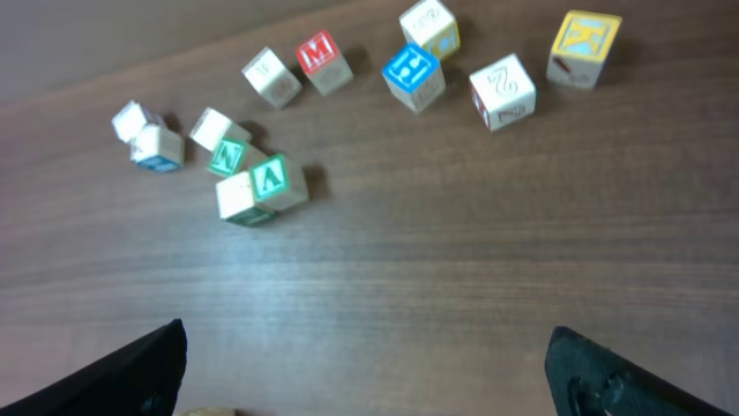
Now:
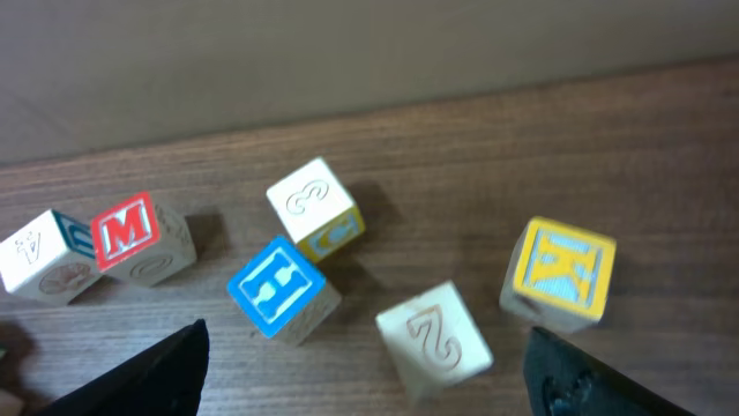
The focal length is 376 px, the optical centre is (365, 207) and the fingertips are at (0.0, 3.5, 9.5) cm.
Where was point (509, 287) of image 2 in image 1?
[550, 56]
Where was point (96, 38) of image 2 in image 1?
out of view
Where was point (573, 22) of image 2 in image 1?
out of view
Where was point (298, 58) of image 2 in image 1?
out of view
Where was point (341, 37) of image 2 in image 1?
out of view
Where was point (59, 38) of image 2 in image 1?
out of view
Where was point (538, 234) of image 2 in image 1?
[571, 20]
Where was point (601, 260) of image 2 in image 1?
[608, 31]
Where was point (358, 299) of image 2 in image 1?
[456, 85]
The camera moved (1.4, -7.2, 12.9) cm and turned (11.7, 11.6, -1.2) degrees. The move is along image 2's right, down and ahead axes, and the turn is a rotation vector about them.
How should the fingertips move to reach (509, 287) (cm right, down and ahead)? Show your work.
In image 1: (550, 56)
Lens distortion: small
Without the rotation = (550, 56) rotated by (-11.7, -11.6, 1.2) degrees = (458, 150)
Parallax in y = 150 - 287 = -137 px
Pixels from centre = 150 - 207 = -57 px
Depth = (focal length × move down - pixels from centre × move ahead) / parallax = (376 × (-7.2) - (-57) × 12.9) / (-137) = (-2707.2 - (-735.3)) / (-137) = -1971.9 / (-137) = 14.4 cm
Right of the camera = (x - centre x) × depth / focal length = (509 - 365) × 14.4 / 376 = 5.5 cm
Down from the camera = (y - centre y) × depth / focal length = (287 - 207) × 14.4 / 376 = 3.1 cm
From the fingertips = (right, down, depth) - fingertips = (5.5, 3.1, 14.4) - (0.0, 3.5, 9.5) = (5.5, -0.4, 4.9) cm
Between the fingers? no
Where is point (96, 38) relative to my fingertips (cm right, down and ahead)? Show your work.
In image 1: out of view, so can't triangulate
Estimated depth ≈ 17.2 cm
Right of the camera ≈ -12.5 cm
Down from the camera ≈ -7.8 cm
From the fingertips = (right, down, depth) - fingertips = (-12.5, -7.8, 17.2) - (0.0, 3.5, 9.5) = (-12.5, -11.3, 7.7) cm
Between the fingers? no
